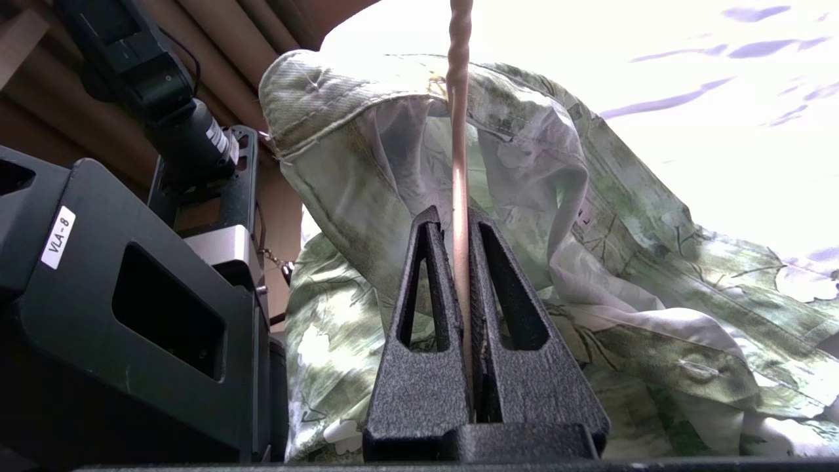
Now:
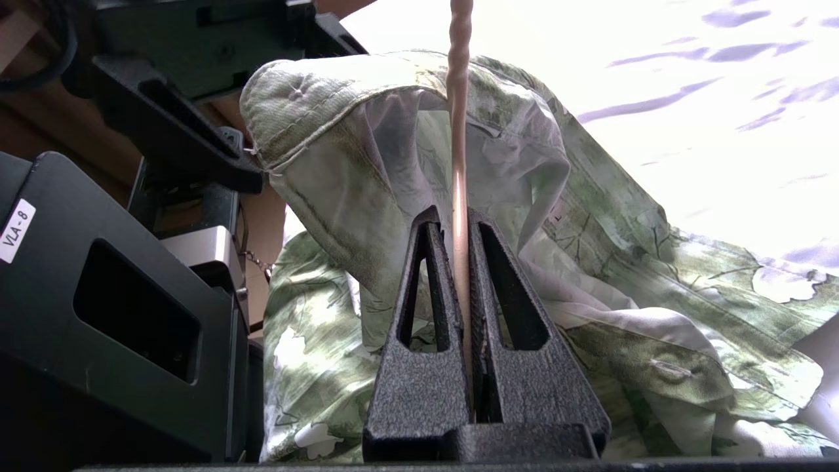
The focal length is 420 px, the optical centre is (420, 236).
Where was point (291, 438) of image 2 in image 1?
[320, 434]
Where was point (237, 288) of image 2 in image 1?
[257, 286]
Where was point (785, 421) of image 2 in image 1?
[812, 418]
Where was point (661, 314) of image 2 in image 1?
[687, 316]
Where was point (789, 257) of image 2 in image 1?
[813, 256]
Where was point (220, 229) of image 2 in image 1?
[239, 228]
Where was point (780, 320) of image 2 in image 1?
[805, 320]
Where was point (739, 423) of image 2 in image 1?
[767, 421]
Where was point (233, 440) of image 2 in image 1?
[258, 435]
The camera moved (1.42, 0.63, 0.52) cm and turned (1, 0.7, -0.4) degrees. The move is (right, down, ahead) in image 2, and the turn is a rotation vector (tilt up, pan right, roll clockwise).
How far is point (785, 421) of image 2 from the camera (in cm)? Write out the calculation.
In image 1: (812, 418)
Lens distortion: small
Corrected for the turn = (812, 418) rotated by (-1, -0.7, 0.4) degrees = (804, 427)
Shift in x = 804 - 785 = 19 px
Pixels from centre = 804 - 420 = 384 px
Depth = (focal length × move right - pixels from centre × move ahead) / shift = (420 × 1.42 - 384 × 0.52) / 19 = (596.4 - 199.68) / 19 = 396.72 / 19 = 20.9 cm
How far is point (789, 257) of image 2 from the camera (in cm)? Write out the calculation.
In image 1: (813, 256)
Lens distortion: small
Corrected for the turn = (813, 256) rotated by (-1, -0.7, 0.4) degrees = (804, 266)
Shift in x = 804 - 789 = 15 px
Pixels from centre = 804 - 420 = 384 px
Depth = (focal length × move right - pixels from centre × move ahead) / shift = (420 × 1.42 - 384 × 0.52) / 15 = (596.4 - 199.68) / 15 = 396.72 / 15 = 26.4 cm
